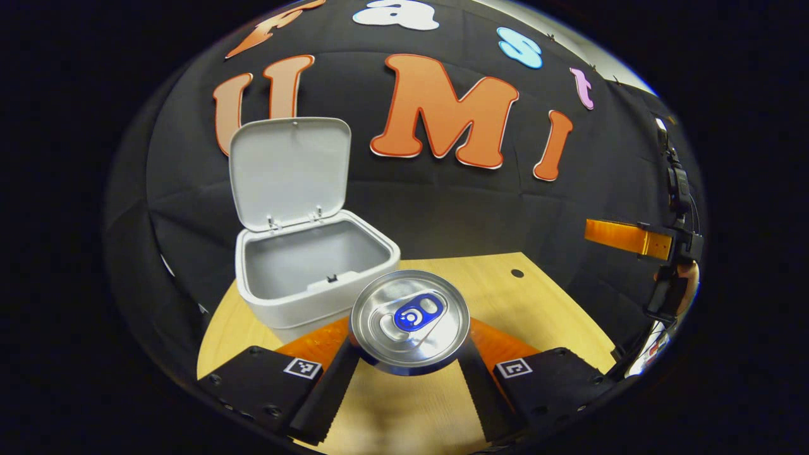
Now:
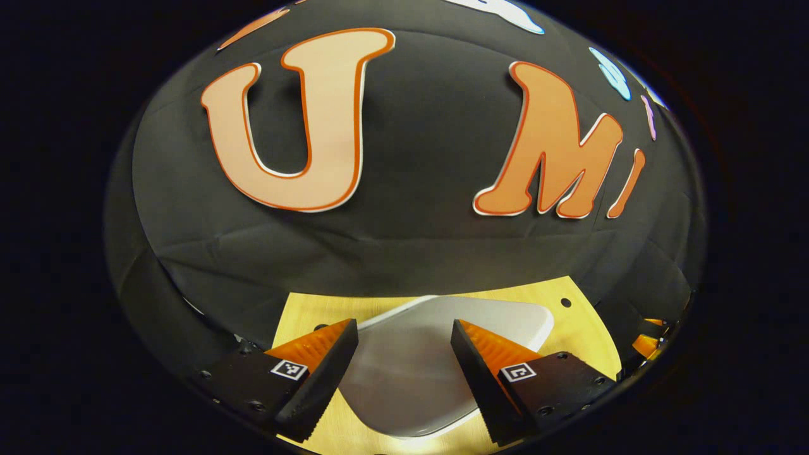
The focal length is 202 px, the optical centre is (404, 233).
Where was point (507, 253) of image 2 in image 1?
[421, 200]
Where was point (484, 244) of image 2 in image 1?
[393, 188]
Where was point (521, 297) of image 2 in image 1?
[458, 257]
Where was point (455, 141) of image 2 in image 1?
[350, 108]
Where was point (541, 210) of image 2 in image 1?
[437, 154]
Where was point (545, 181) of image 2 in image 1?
[429, 128]
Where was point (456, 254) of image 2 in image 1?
[370, 198]
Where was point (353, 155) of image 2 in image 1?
hidden
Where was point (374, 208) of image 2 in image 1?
hidden
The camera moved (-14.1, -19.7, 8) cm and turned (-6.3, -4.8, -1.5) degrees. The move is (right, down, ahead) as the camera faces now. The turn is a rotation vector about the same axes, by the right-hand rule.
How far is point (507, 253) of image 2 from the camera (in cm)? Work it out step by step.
In image 1: (421, 200)
Lens distortion: too large to triangulate
Depth by eye ≈ 40.7 cm
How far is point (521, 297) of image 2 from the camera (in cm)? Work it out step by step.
In image 1: (458, 257)
Lens distortion: too large to triangulate
Depth by eye ≈ 51.5 cm
